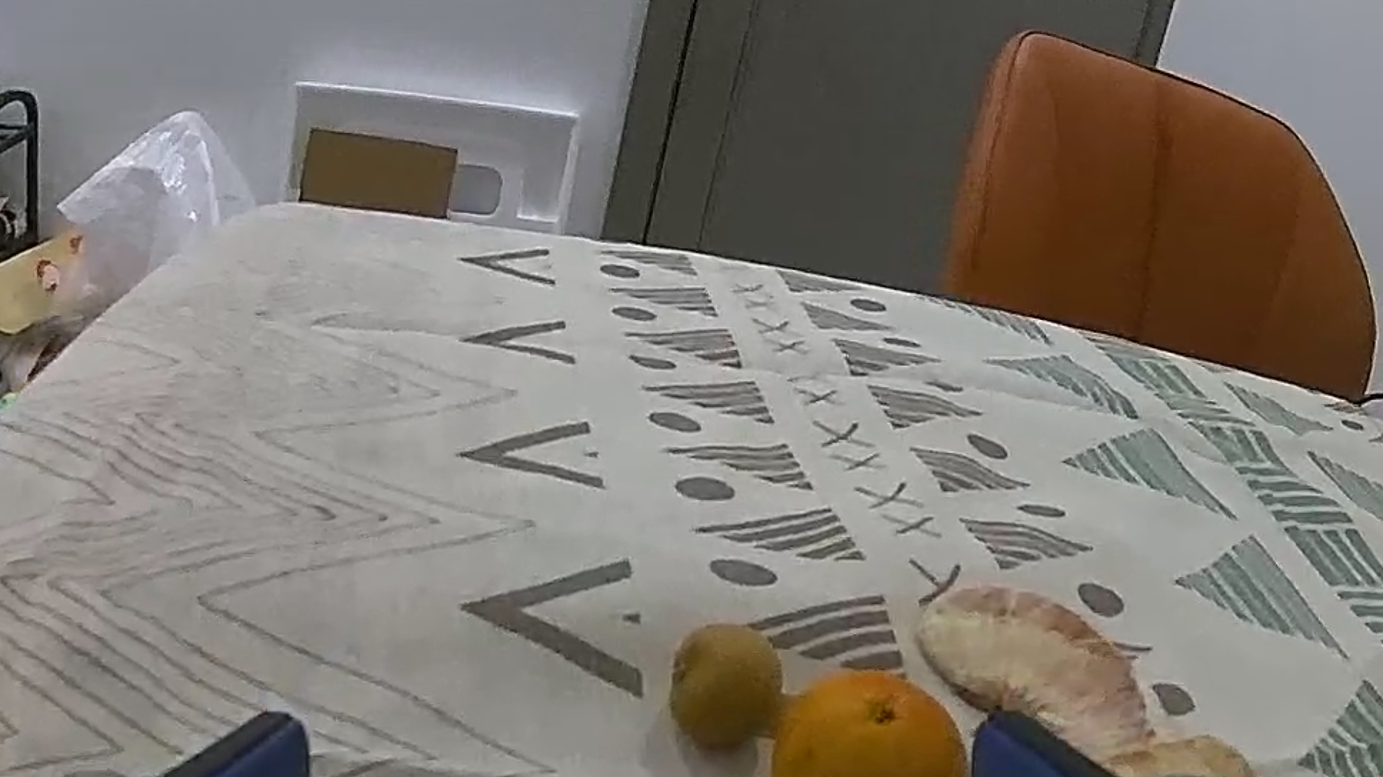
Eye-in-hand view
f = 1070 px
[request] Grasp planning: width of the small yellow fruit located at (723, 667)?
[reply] About 2.4 cm, judging by the image.
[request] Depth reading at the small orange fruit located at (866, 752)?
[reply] The camera is 19.8 cm from the small orange fruit located at (866, 752).
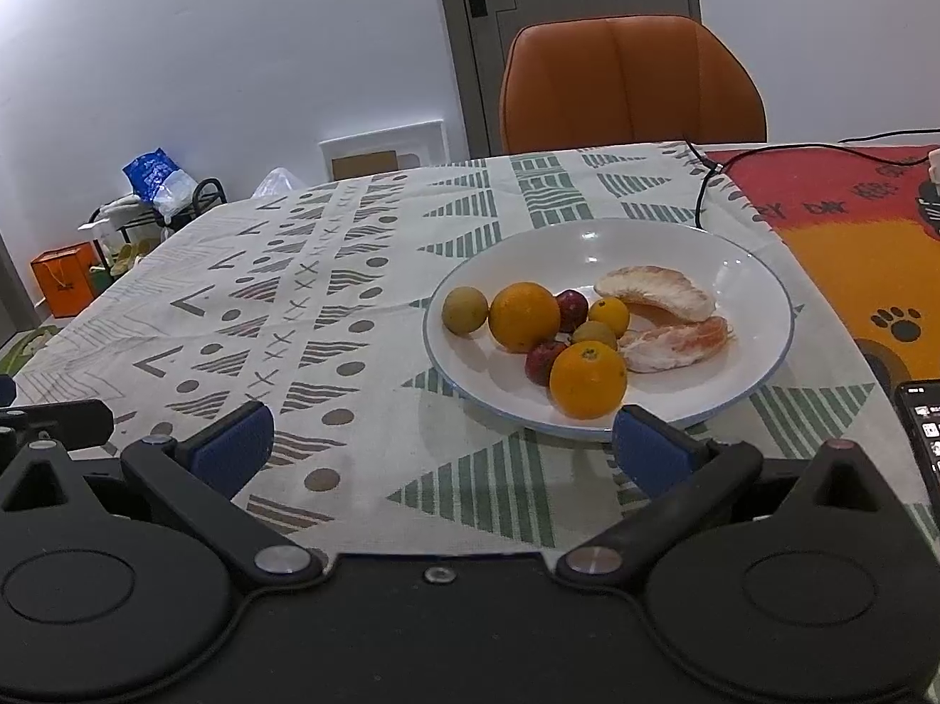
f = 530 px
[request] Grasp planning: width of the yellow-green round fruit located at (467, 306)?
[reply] About 2.5 cm, judging by the image.
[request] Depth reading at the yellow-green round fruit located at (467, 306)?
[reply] The camera is 29.3 cm from the yellow-green round fruit located at (467, 306).
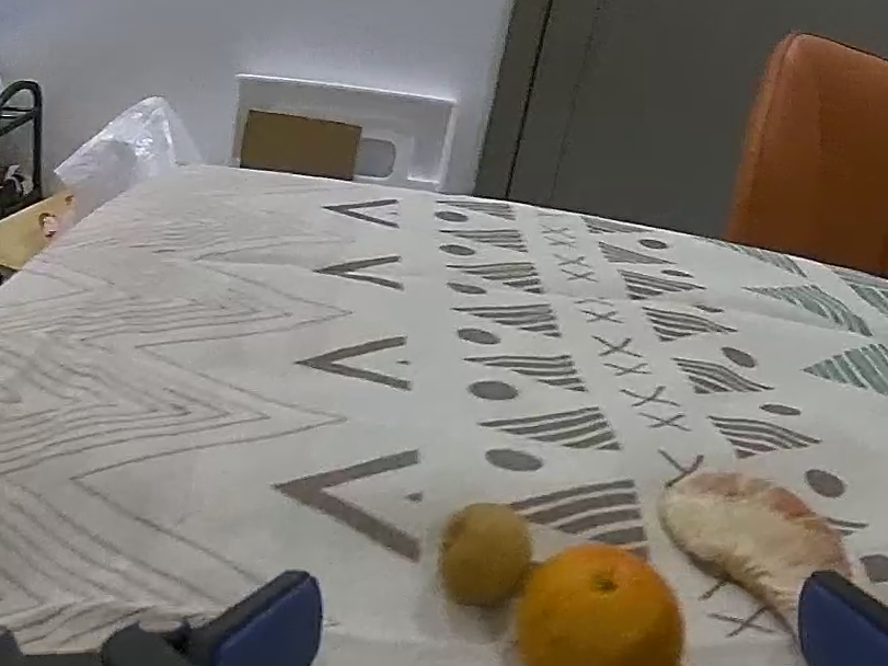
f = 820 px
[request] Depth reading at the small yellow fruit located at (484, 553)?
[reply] The camera is 20.7 cm from the small yellow fruit located at (484, 553).
